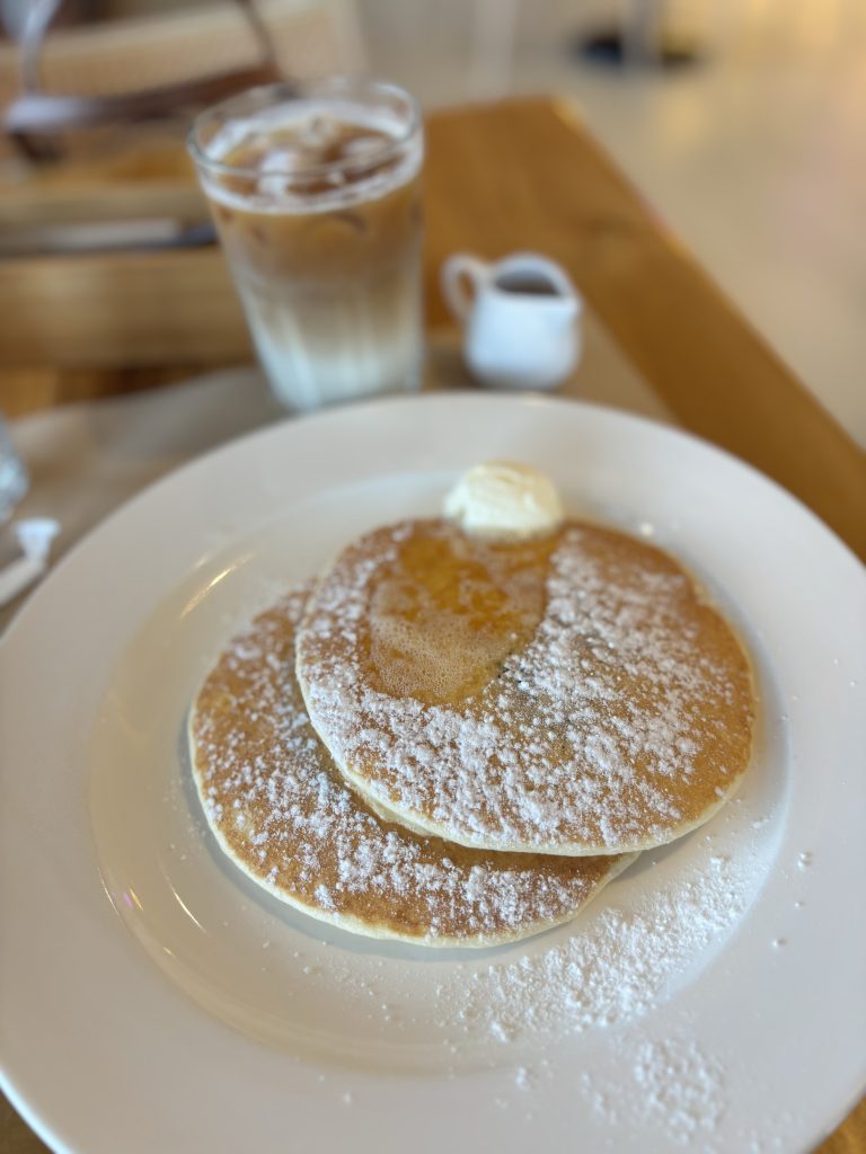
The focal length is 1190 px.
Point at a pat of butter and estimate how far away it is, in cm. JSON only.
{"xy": [505, 500], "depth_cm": 38.6}
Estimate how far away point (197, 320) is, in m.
0.484
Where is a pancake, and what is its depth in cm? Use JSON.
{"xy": [527, 685], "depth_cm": 34.2}
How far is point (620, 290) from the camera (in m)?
0.514
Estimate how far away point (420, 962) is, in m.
0.310
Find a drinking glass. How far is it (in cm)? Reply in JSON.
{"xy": [323, 232], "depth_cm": 41.1}
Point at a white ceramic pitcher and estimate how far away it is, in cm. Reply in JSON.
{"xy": [515, 319], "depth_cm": 44.1}
